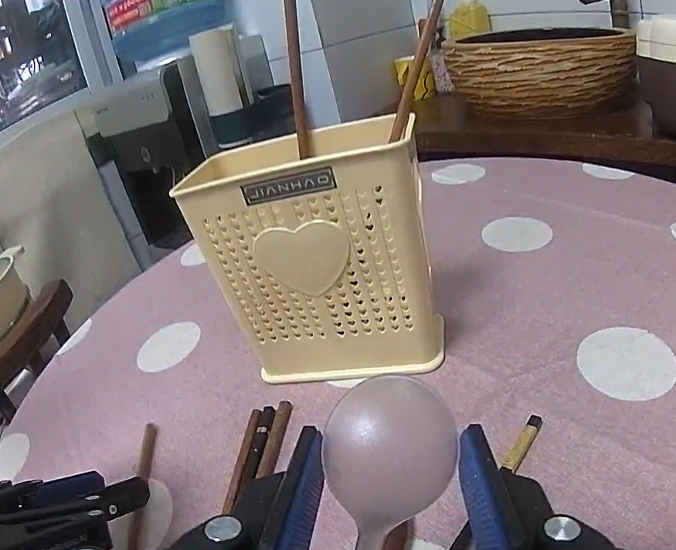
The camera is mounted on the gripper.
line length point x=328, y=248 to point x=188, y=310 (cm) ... 25.8
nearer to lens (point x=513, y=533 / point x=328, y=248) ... point x=513, y=533
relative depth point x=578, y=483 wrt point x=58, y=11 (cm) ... -71.7
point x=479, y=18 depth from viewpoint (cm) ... 100.0
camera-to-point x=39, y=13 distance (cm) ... 89.9
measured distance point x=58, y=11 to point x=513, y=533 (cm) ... 134.8
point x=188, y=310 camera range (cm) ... 47.4
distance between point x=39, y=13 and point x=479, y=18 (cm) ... 110.5
